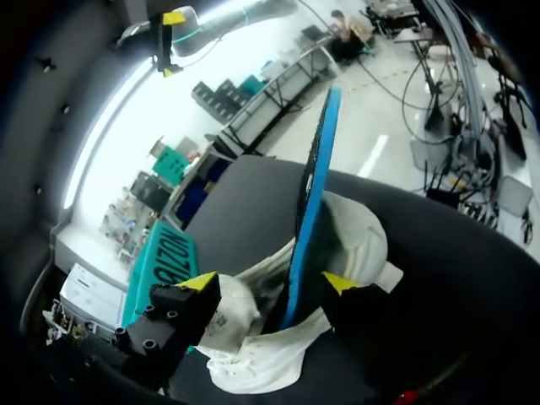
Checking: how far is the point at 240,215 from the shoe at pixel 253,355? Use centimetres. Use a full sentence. The estimated distance from the shoe at pixel 253,355 to the point at 240,215 is 37.0 centimetres.
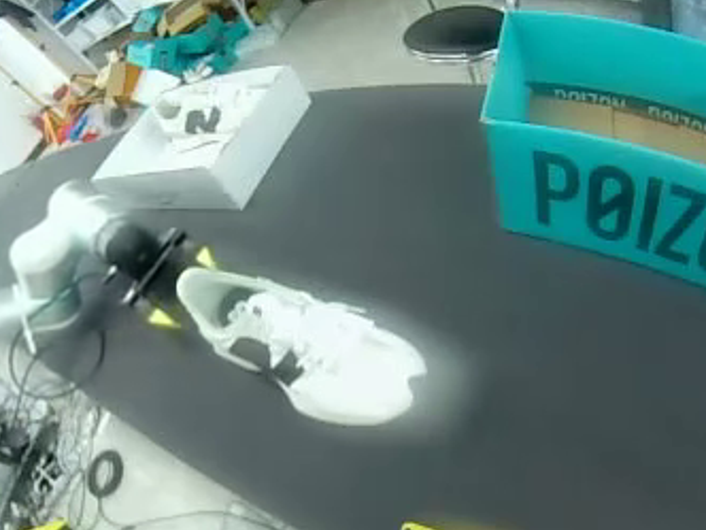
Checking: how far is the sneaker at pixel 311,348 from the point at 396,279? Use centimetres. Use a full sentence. The estimated distance from the point at 396,279 to the sneaker at pixel 311,348 is 16.7 centimetres.
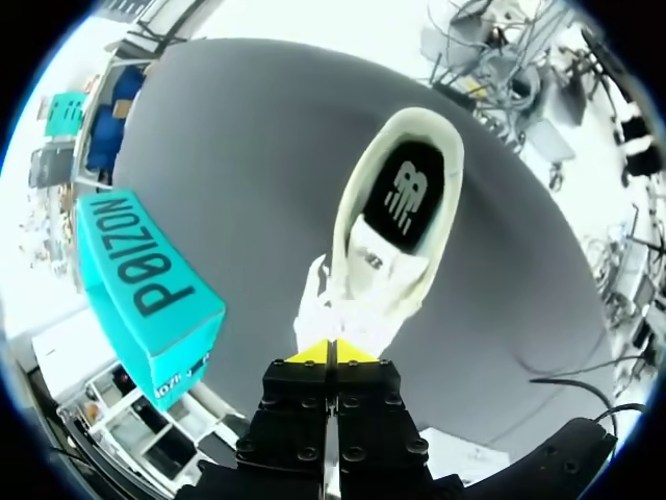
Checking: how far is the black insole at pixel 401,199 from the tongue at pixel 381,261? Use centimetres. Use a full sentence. The estimated distance from the tongue at pixel 381,261 to the black insole at pixel 401,199 is 7.3 centimetres.
